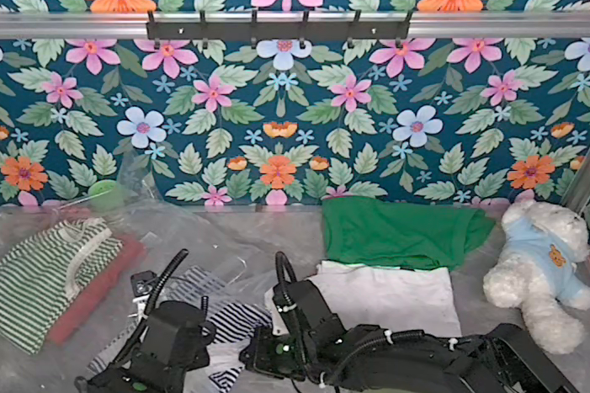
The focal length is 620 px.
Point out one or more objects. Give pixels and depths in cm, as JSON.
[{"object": "red garment", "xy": [104, 278], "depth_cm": 106.2}, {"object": "green white striped garment", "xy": [21, 296], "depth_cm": 103.9}]
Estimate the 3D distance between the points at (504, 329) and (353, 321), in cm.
45.7
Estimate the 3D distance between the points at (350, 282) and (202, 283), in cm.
27.6
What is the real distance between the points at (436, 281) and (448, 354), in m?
0.504
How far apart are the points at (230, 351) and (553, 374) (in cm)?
52.2
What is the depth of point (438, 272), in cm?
110.1
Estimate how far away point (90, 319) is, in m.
1.052
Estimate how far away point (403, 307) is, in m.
1.052
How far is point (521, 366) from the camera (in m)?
0.572
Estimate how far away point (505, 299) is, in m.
0.960
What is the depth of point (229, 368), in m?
0.977
